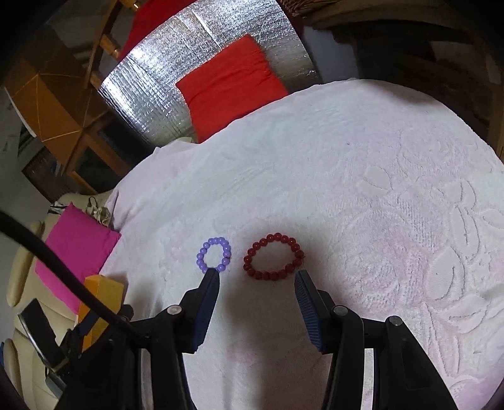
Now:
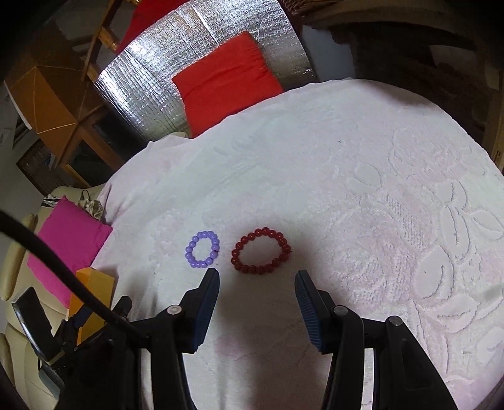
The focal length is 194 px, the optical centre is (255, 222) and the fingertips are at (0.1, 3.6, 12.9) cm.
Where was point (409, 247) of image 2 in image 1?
[420, 249]
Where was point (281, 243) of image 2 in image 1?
[293, 248]
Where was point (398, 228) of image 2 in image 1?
[409, 230]
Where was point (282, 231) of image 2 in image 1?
[295, 236]
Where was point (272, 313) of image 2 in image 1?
[286, 318]
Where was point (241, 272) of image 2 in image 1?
[254, 278]
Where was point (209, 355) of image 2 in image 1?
[223, 362]
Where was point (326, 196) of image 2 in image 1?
[337, 200]
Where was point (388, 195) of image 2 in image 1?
[398, 197]
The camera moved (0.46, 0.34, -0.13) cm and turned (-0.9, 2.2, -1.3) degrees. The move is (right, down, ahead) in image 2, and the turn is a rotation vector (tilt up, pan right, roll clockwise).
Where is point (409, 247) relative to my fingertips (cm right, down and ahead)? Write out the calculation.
Match in image 1: (420, 249)
Lens distortion: too large to triangulate
Depth ≈ 13.8 cm
Right of the camera ≈ 14.3 cm
Down from the camera ≈ 2.3 cm
Offset = (right, down, depth) - fingertips = (14.3, 2.3, 13.8) - (0.1, 3.6, 12.9) = (14.2, -1.3, 0.9) cm
Between the fingers? no
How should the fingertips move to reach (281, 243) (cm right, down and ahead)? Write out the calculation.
Match in image 1: (293, 248)
Lens distortion: small
Without the rotation = (293, 248) rotated by (0.9, -2.2, 1.3) degrees = (285, 246)
Disparity in x = 285 - 281 = 4 px, too small to triangulate
Depth ≈ 20.6 cm
Right of the camera = (x - centre x) * depth / focal length = (281 - 255) * 20.6 / 194 = 2.8 cm
Down from the camera = (y - centre y) * depth / focal length = (243 - 222) * 20.6 / 194 = 2.2 cm
Offset = (right, down, depth) - fingertips = (2.8, 2.2, 20.6) - (0.1, 3.6, 12.9) = (2.7, -1.4, 7.7) cm
Between the fingers? no
